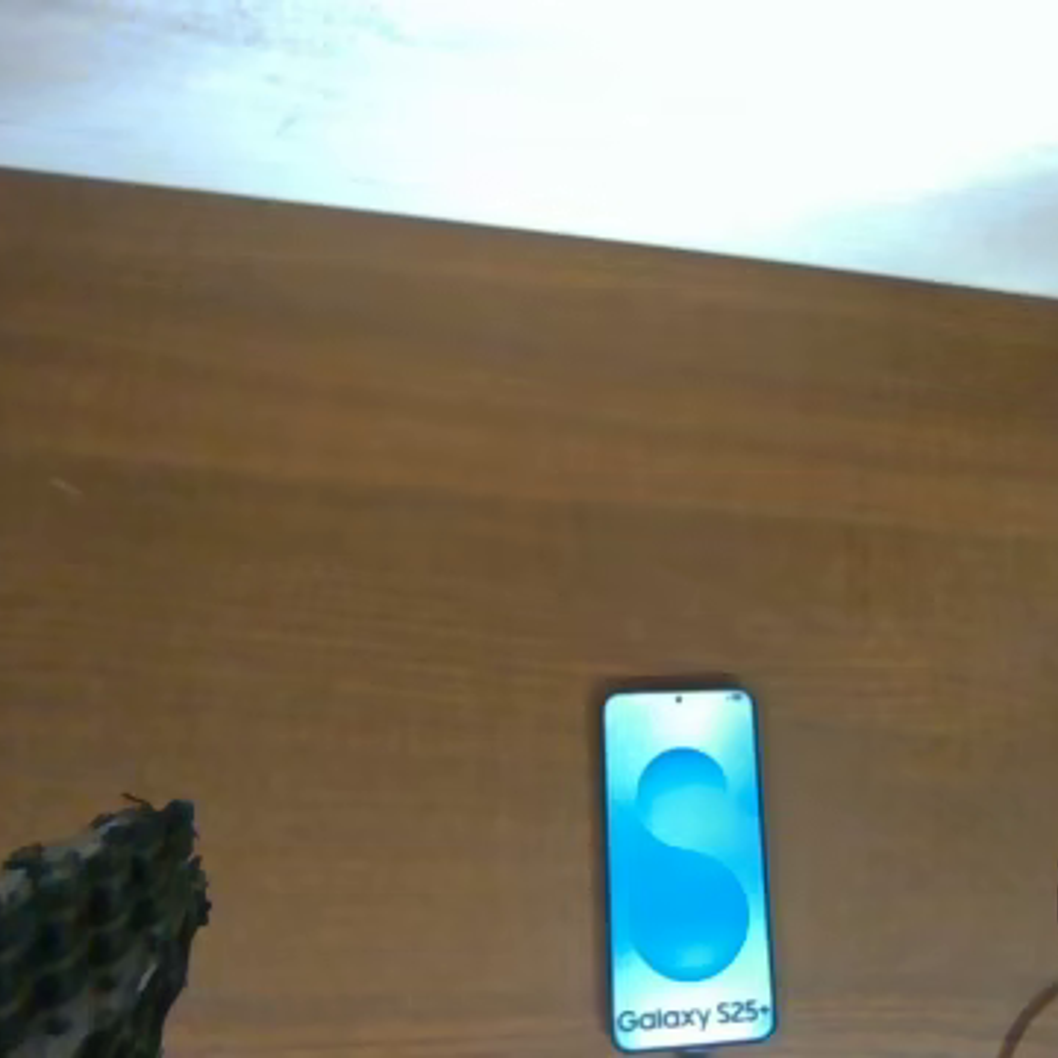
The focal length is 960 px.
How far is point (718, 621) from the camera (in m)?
0.482
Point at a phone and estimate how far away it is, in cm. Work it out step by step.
Position in the image: (689, 871)
Opposite edges: (606, 872), (764, 866)
Apparent size = sqrt((764 - 606)**2 + (872 - 866)**2) = 158 px
True size ~ 7.4 cm
Distance from the camera = focal length * true size / apparent size = 960 * 7.4 / 158 = 45.0 cm
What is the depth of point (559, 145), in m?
0.450
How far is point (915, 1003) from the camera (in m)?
0.450
